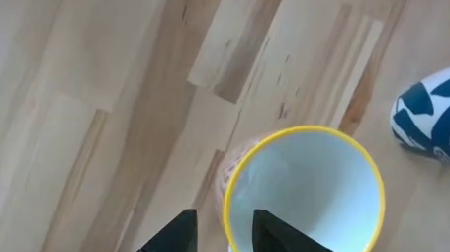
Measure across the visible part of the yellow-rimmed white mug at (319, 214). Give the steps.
Physical size ≈ 8.6 cm
Opposite edges: (223, 224), (384, 208)
Apparent size = √((384 − 223)² + (224 − 208)²) = 162 px
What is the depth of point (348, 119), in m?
0.270
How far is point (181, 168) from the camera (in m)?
0.260
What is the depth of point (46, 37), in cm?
24.2
